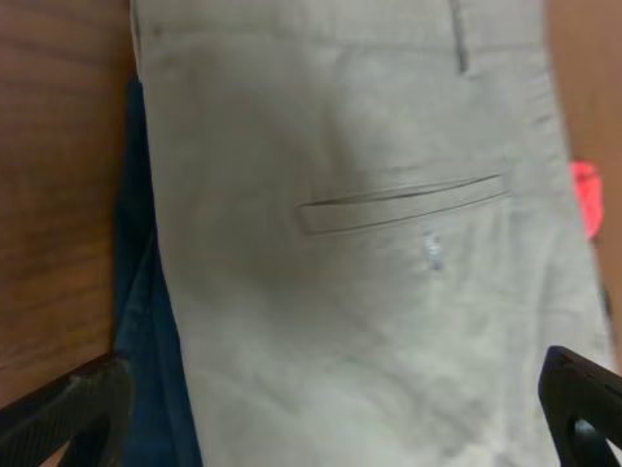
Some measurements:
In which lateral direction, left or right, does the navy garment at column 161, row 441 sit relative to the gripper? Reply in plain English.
To bring the tool in line with the navy garment at column 161, row 441, nudge it left.
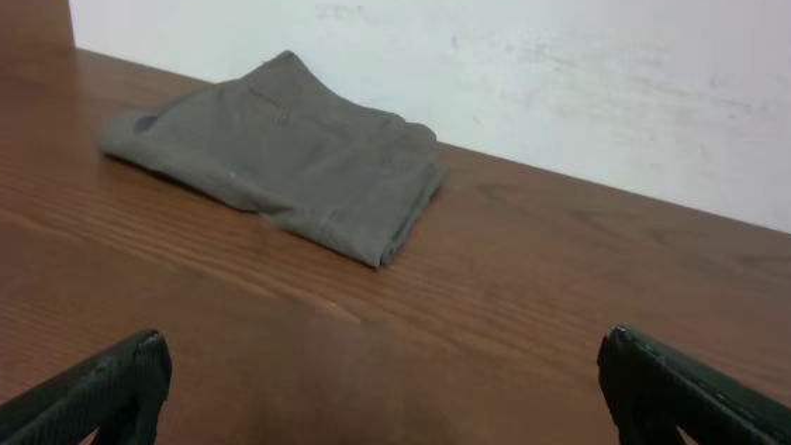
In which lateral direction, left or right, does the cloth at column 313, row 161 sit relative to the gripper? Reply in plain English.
To bring the tool in line with the cloth at column 313, row 161, nudge it left.
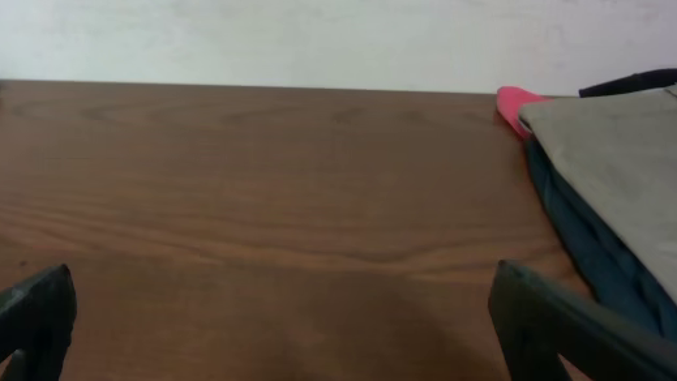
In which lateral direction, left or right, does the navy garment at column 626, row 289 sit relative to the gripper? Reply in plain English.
To bring the tool in line with the navy garment at column 626, row 289, nudge it right.
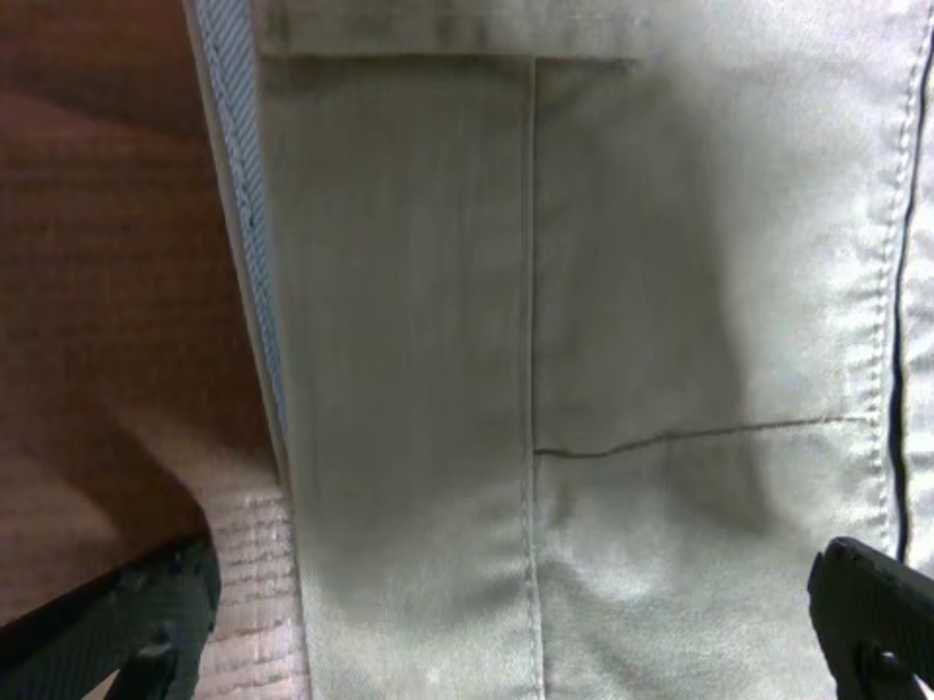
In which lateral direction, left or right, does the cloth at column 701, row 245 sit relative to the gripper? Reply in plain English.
To bring the tool in line with the cloth at column 701, row 245, nudge it right.
